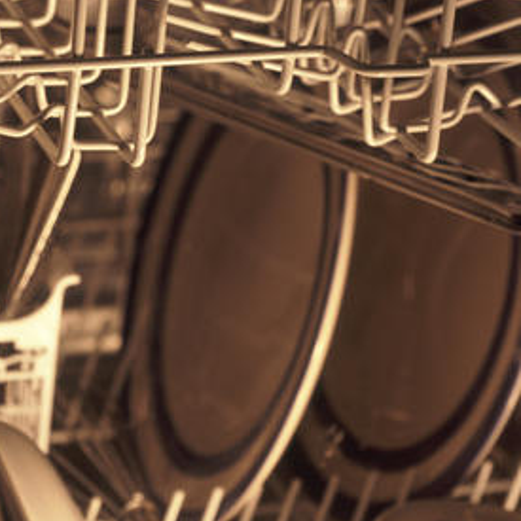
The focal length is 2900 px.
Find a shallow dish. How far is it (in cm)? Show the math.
Pixel: (233, 307)
Edge pixels: (196, 508), (264, 137)
Span in pixels = sqrt((264 - 196)**2 + (508 - 137)**2) = 377 px
Actual span ~ 20.2 cm
Distance = focal length * actual span / span in pixels = 2900 * 20.2 / 377 = 155.4 cm
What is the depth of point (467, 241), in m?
1.50
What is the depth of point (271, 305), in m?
1.54
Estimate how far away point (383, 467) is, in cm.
150.1
